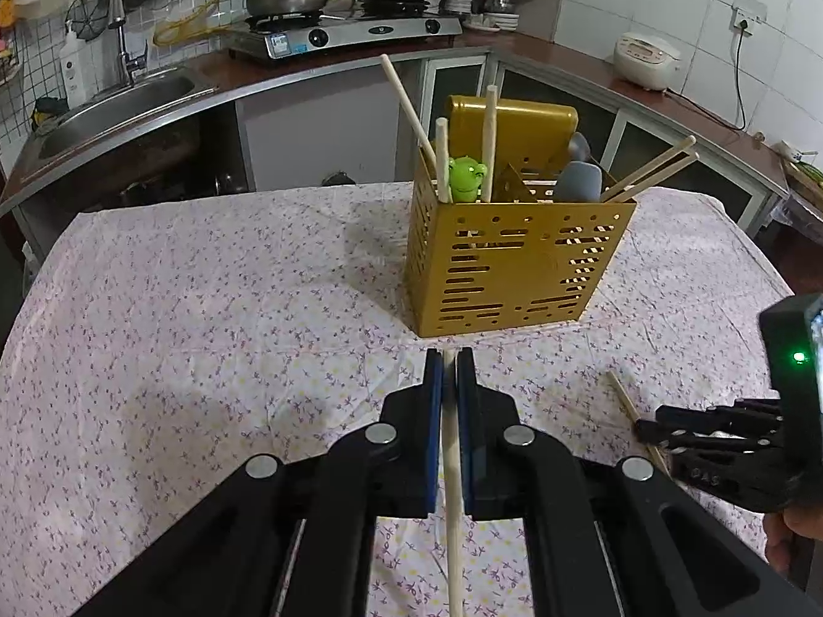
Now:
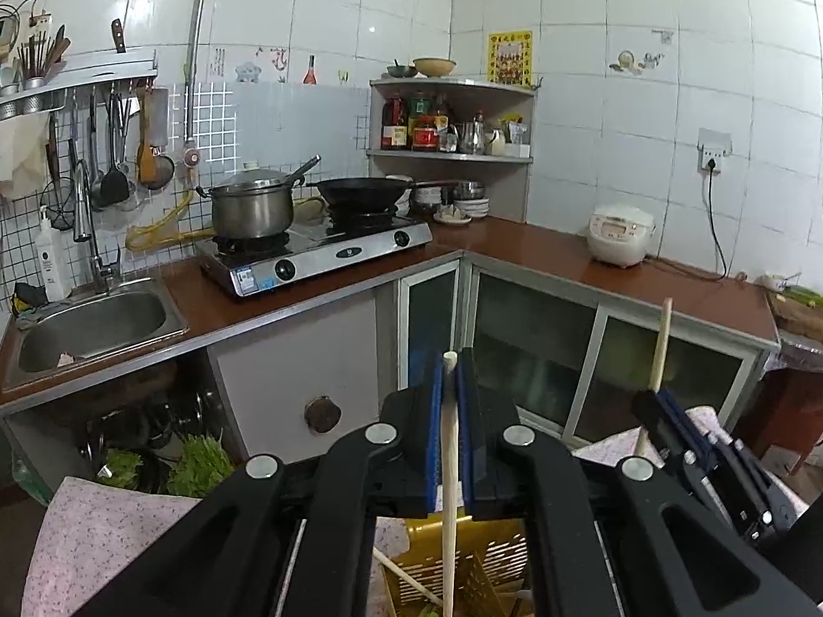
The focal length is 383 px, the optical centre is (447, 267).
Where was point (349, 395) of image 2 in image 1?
[365, 174]
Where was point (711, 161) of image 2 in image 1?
[743, 22]
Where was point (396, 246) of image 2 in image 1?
[427, 32]
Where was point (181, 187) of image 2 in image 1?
out of view
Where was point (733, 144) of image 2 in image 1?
[768, 15]
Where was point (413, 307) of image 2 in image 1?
[438, 88]
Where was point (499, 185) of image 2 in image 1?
[530, 5]
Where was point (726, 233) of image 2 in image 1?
[749, 92]
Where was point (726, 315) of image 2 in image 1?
[741, 153]
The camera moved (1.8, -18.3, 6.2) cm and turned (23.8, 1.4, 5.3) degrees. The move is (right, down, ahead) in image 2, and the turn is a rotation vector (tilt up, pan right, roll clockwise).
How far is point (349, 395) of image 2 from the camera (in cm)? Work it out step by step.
Same point in image 1: (365, 174)
Lens distortion: too large to triangulate
Estimated depth ≈ 118.5 cm
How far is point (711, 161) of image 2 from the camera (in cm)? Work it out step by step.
Same point in image 1: (743, 22)
Lens distortion: too large to triangulate
Estimated depth ≈ 119.0 cm
